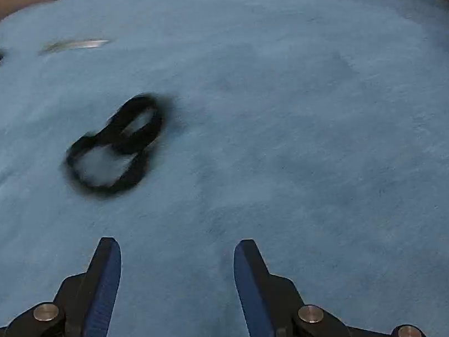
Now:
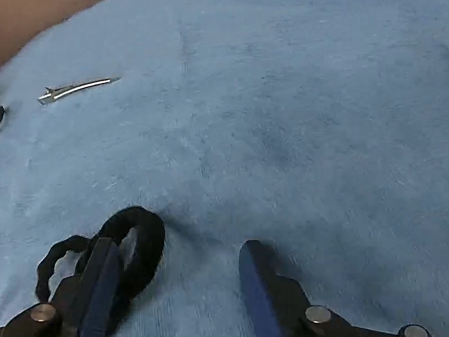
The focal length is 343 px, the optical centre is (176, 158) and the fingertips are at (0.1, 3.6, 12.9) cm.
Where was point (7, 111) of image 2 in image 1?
[4, 55]
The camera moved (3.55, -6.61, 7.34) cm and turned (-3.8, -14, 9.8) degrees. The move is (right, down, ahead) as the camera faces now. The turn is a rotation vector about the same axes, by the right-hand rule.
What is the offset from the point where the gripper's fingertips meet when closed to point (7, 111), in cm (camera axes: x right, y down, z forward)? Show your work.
Same point in image 1: (4, 55)
Lens distortion: too large to triangulate
Estimated depth ≈ 30.9 cm
Right of the camera ≈ -16.8 cm
Down from the camera ≈ -4.7 cm
Offset = (right, down, depth) − fingertips = (-16.8, -4.7, 30.9) − (0.1, 3.6, 12.9) = (-16.9, -8.3, 18.0) cm
Is that point where the fingertips would close? no
